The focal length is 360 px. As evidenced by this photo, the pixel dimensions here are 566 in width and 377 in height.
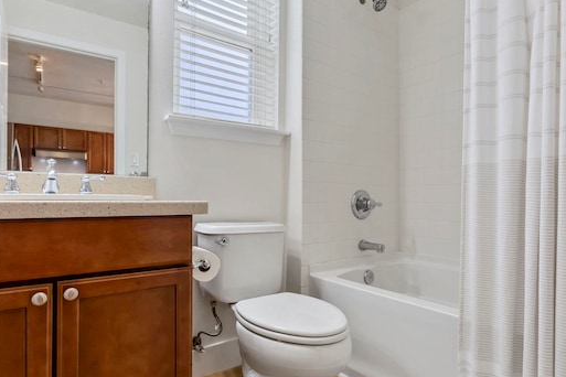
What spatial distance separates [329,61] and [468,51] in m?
0.92

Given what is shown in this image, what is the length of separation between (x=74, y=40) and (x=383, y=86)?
1734 mm

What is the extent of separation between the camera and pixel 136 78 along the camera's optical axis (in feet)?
5.33

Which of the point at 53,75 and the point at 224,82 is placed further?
the point at 224,82

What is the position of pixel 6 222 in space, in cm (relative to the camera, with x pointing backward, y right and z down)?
(-83, -64, 8)

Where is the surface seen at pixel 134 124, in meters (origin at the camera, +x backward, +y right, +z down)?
(-1.62, -0.66, -0.29)

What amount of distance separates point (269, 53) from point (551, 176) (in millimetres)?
1565

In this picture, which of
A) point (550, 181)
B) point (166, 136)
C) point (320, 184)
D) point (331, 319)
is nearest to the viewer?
point (550, 181)

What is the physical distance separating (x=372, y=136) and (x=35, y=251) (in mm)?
1880

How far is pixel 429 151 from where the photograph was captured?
2.25 meters

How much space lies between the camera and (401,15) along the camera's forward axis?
245 cm

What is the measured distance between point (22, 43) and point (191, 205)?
1.01 m

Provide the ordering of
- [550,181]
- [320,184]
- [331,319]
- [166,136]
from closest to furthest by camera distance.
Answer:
[550,181] < [331,319] < [166,136] < [320,184]

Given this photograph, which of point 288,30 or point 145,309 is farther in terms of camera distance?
point 288,30

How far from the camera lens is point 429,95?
2252 mm

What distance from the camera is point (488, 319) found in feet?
3.73

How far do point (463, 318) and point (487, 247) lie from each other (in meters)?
0.26

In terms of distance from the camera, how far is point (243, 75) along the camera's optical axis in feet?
6.55

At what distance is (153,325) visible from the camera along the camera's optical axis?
1.02 m

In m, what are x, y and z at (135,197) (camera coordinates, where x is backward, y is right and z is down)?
(-1.38, -0.57, 0.04)

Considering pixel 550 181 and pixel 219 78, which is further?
pixel 219 78

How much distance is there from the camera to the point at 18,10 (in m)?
1.41

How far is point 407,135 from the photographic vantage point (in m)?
2.39
